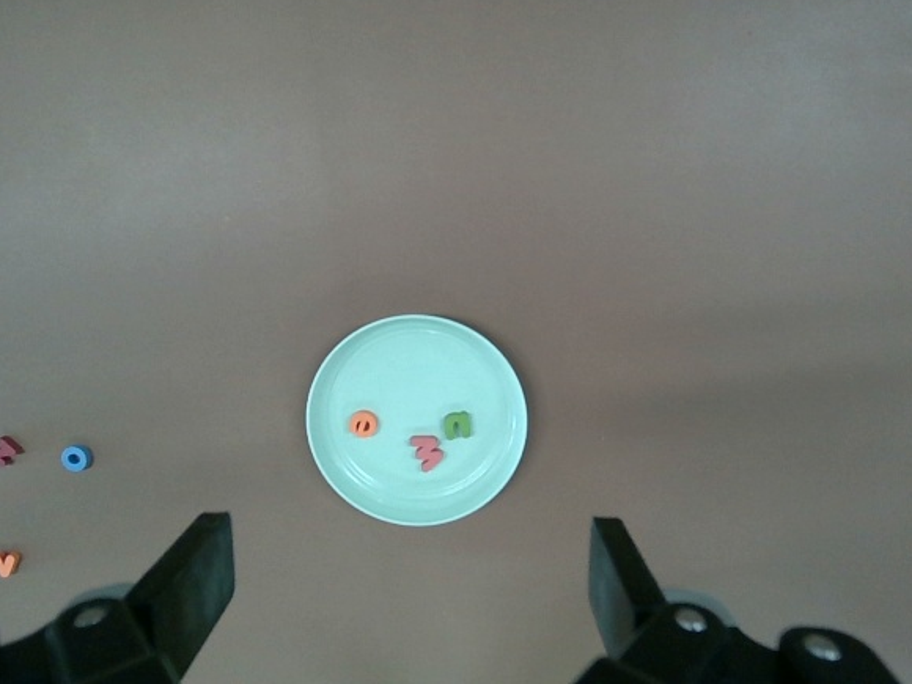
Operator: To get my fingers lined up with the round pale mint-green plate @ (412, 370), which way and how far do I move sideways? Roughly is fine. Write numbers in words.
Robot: left by twenty-six millimetres
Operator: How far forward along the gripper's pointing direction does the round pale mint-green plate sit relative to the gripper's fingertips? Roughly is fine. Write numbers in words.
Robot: three hundred ninety-two millimetres
